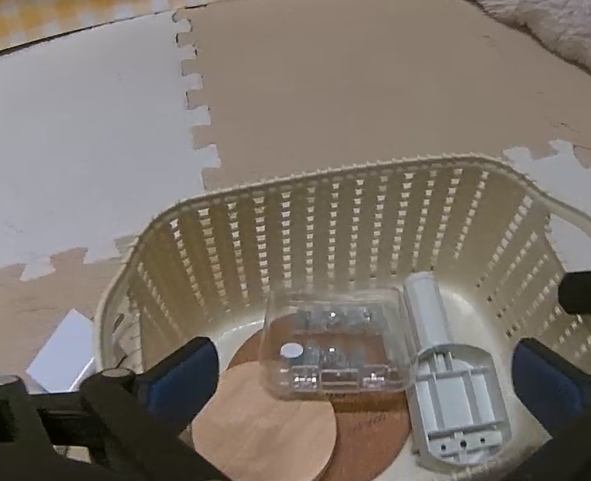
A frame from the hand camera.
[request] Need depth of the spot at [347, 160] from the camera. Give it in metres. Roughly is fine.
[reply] 0.36
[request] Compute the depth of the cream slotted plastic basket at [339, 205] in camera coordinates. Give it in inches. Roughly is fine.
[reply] 9
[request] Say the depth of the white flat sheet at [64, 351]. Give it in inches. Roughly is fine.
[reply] 10
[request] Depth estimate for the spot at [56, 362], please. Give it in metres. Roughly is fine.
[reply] 0.25
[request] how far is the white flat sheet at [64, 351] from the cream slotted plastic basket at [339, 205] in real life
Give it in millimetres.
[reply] 163
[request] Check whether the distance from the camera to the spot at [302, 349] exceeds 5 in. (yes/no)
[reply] yes
